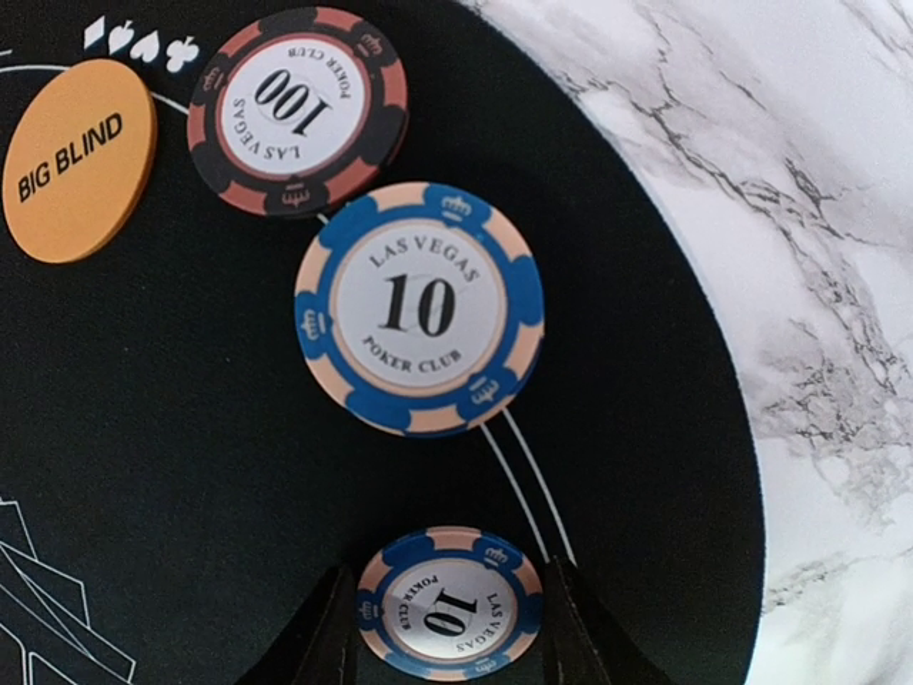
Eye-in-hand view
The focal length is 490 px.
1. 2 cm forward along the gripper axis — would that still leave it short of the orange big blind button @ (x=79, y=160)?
Yes
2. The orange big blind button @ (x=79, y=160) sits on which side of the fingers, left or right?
Left
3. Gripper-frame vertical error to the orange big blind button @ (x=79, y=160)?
8.7 cm up
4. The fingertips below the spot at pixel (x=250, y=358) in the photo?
Yes
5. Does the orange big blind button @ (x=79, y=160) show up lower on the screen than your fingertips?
No
